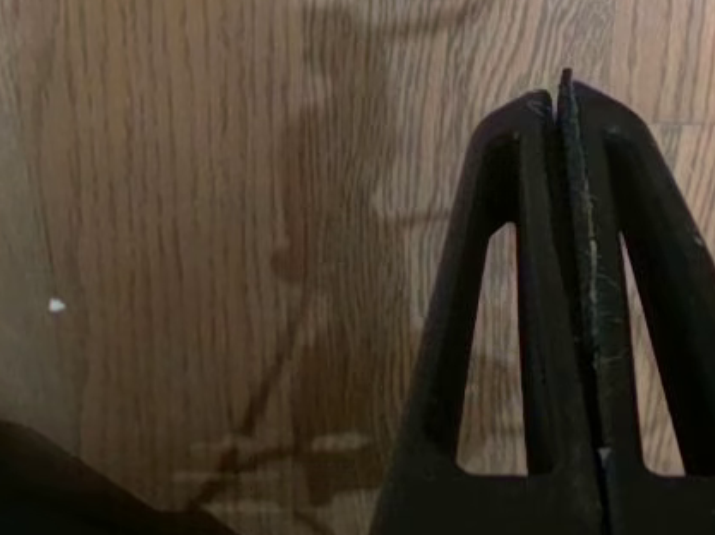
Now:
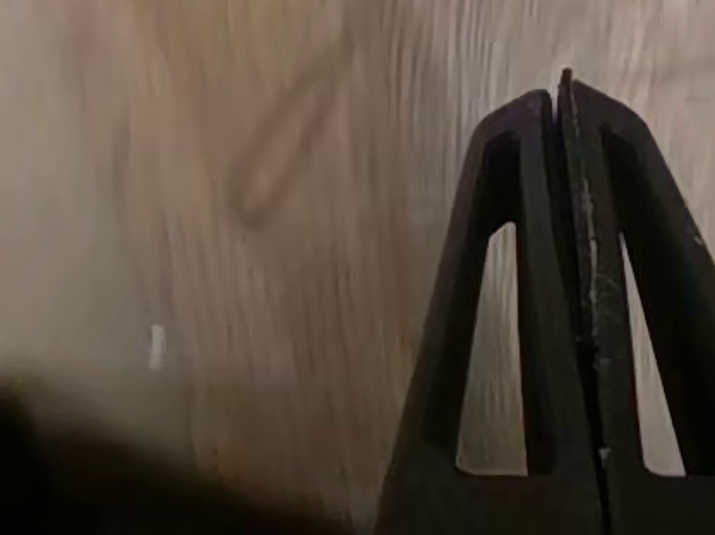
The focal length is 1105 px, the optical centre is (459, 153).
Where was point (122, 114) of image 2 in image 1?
[50, 27]
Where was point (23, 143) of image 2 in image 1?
out of view
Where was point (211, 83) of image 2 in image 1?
out of view
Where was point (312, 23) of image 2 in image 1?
out of view
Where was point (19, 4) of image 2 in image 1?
out of view
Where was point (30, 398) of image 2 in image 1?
out of view
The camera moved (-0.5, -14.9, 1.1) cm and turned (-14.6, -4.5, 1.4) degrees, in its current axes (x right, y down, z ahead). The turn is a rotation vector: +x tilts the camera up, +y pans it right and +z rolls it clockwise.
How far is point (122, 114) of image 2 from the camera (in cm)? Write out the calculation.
Same point in image 1: (50, 27)
Lens distortion: small
With the camera's turn undone = (50, 27) rotated by (14.6, 4.5, -1.4) degrees = (118, -256)
Disparity in y = -256 - 114 = -370 px
Pixels from centre = -256 - 153 = -409 px
Depth = (focal length × move down - pixels from centre × move ahead) / disparity = (1105 × (-14.9) - (-409) × 1.1) / (-370) = (-16464.5 - (-449.9)) / (-370) = -16014.6 / (-370) = 43.3 cm
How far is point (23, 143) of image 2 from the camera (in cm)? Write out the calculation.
Same point in image 1: out of view, so can't triangulate
Depth by eye ≈ 44.6 cm
